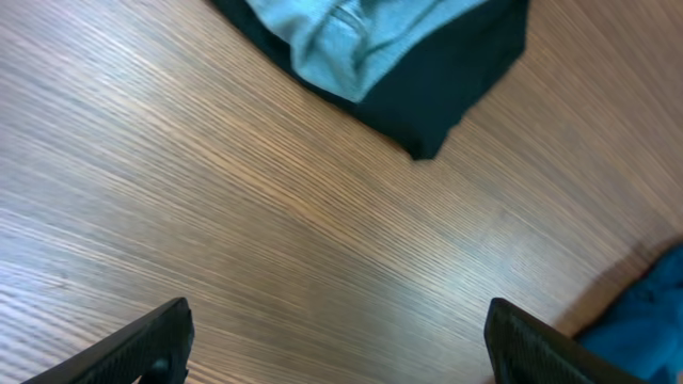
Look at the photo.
Q: Please give the horizontal and the vertical move that line up the jaws with the blue cloth near column 634, row 337. No need to be exact.
A: 29 centimetres right and 21 centimetres down
Q: How far must the end effector move forward until its tips are level with the blue cloth near column 634, row 337? No need to be exact.
A: 17 centimetres
